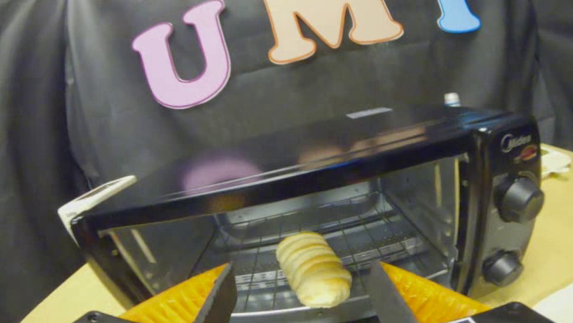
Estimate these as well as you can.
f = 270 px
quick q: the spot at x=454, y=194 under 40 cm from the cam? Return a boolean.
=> true
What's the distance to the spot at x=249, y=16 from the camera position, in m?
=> 0.584 m
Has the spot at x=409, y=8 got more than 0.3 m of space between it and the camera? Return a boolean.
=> true
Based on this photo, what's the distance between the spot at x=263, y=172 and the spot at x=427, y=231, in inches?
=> 7.1 in
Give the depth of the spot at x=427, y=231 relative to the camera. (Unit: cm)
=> 23.0 cm
